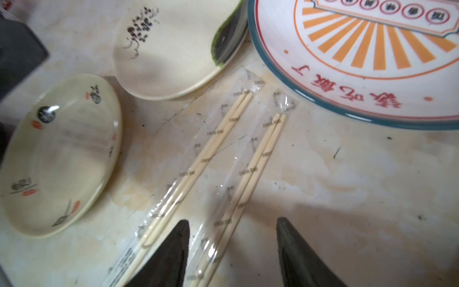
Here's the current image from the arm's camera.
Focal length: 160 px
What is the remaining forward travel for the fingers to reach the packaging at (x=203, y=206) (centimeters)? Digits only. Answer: 2.9
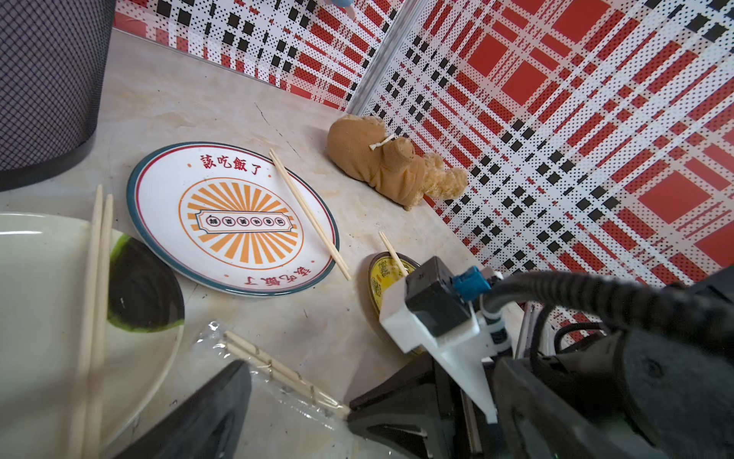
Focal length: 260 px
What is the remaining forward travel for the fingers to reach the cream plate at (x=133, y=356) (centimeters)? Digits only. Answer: 4.5
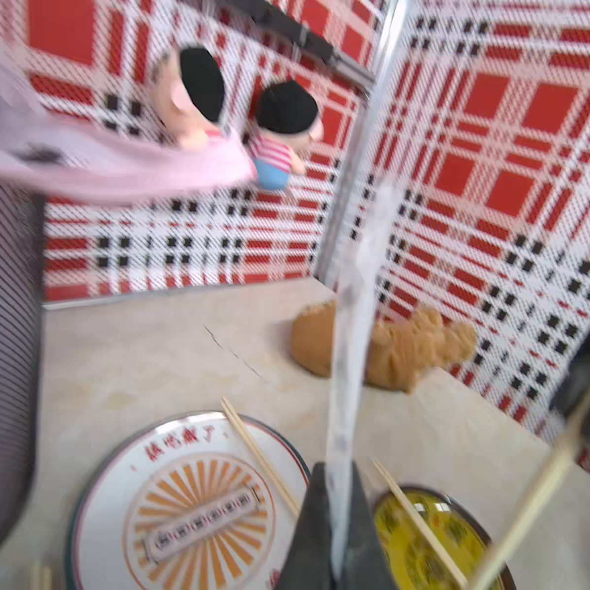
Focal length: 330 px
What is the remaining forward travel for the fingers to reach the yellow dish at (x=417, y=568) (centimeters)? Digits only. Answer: 10.9
